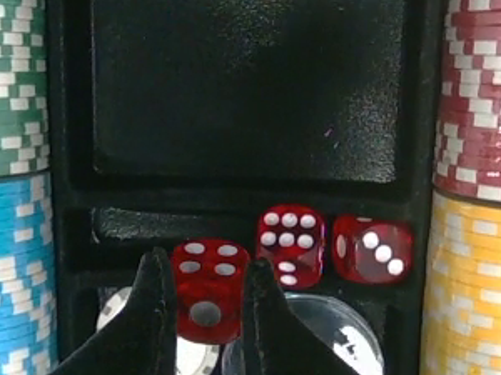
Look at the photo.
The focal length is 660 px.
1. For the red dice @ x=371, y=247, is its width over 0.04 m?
No
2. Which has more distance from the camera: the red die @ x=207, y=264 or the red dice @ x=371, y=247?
red dice
